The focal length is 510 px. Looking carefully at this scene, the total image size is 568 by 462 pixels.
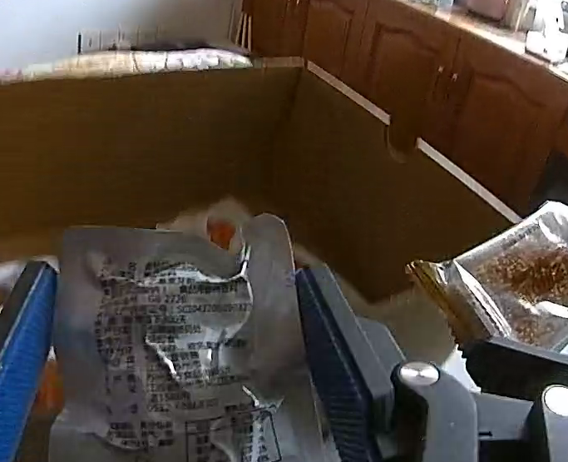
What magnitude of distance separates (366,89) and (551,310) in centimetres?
163.8

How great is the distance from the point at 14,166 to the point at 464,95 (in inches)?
52.85

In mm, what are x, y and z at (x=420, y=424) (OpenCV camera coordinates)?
(23, 32, 78)

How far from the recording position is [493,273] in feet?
0.555

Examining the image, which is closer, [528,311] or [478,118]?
[528,311]

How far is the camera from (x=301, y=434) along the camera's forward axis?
0.371 ft

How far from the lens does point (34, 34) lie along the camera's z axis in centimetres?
170.2

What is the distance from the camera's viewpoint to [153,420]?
10.1cm

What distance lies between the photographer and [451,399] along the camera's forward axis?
0.265 ft

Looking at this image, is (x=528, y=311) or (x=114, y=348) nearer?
(x=114, y=348)

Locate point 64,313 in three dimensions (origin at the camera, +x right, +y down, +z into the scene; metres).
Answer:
(-0.049, 0.020, 0.108)

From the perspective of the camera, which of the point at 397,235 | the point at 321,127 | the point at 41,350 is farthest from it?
the point at 321,127

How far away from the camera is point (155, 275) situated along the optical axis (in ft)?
0.368

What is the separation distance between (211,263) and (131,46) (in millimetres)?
2117

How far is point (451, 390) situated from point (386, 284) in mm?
276

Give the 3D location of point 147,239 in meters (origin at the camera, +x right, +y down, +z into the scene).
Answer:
(-0.031, 0.002, 0.115)

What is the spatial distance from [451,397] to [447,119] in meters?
1.512

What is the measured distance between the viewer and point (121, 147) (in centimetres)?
35.4

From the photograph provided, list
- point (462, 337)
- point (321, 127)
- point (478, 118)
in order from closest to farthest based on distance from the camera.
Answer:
point (462, 337)
point (321, 127)
point (478, 118)

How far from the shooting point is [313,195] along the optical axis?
0.408m

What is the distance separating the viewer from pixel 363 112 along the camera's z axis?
1.158ft

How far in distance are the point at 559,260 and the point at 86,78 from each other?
294 mm

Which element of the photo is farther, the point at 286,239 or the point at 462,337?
the point at 462,337
